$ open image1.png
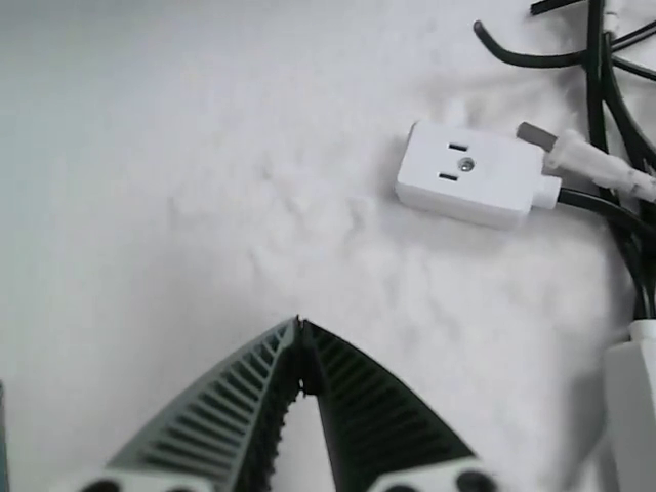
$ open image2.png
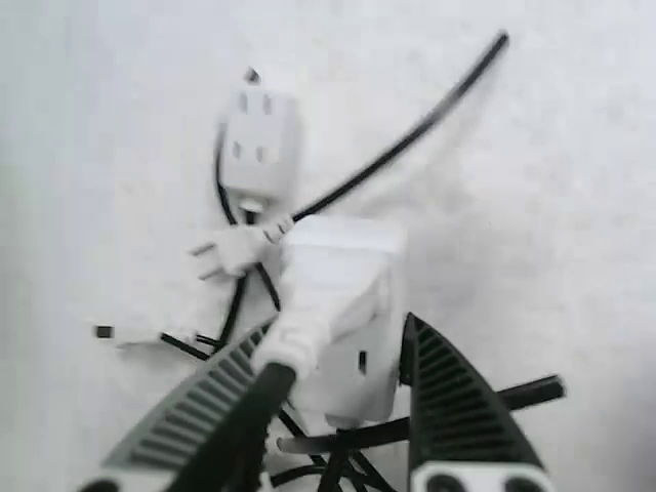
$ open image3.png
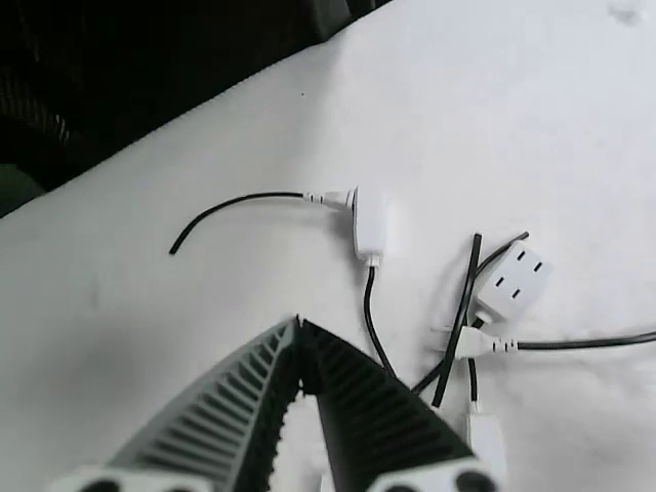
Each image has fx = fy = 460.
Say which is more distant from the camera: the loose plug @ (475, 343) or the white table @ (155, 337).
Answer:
white table
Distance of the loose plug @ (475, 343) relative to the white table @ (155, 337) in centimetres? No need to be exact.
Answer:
23
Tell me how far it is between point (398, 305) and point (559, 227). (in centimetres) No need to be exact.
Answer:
12
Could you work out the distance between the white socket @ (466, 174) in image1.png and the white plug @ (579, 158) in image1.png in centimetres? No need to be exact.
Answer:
4
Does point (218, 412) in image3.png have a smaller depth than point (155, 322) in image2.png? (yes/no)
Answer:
yes
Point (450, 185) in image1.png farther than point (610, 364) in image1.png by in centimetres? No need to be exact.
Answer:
3
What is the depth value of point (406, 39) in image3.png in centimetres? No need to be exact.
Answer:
38
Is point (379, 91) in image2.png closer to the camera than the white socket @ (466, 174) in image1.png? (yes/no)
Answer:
no
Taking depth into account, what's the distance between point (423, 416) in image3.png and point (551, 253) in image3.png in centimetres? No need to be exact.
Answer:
26
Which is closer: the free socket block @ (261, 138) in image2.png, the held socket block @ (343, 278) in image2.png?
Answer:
held socket block
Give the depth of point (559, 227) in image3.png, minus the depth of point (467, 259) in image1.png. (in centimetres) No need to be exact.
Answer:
14
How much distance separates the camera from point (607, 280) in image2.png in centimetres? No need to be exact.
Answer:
20
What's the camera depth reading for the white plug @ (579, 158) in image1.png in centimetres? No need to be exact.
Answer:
16
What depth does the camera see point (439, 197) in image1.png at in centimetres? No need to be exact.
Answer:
17
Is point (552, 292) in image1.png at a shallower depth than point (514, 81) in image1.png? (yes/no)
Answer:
yes
